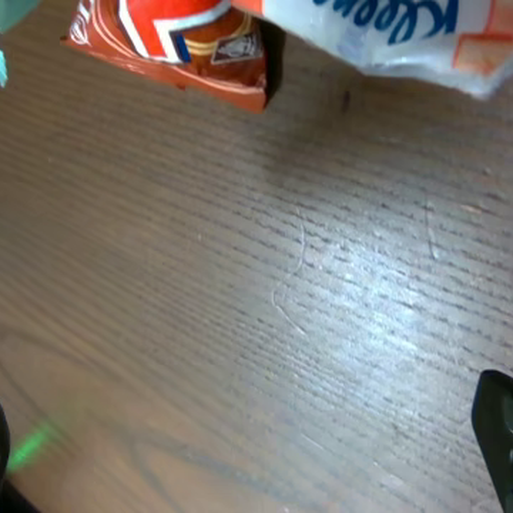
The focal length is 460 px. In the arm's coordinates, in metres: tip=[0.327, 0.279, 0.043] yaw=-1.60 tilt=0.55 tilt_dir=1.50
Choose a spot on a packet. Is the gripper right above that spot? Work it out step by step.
Packet: at (184, 42)
Where the gripper would land: (323, 311)
Gap right in the picture ≈ -0.025 m
Gap up in the picture ≈ 0.072 m
Picture right, in the arm's axes = (cos(yaw), sin(yaw)) = (cos(-1.60), sin(-1.60)) = (-0.029, -1.000)
Picture up, in the arm's axes = (-sin(yaw), cos(yaw)) = (1.000, -0.029)
Move = gap right × picture right + gap up × picture up = -0.025 × (-0.029, -1.000) + 0.072 × (1.000, -0.029) = (0.073, 0.023) m
Target = tip + move = (0.327, 0.279) + (0.073, 0.023) = (0.400, 0.302) m
Distance to move = √(0.073² + 0.023²) = 0.077 m
Lined up (within 0.02 m)? 0.077 ≥ 0.02, so no
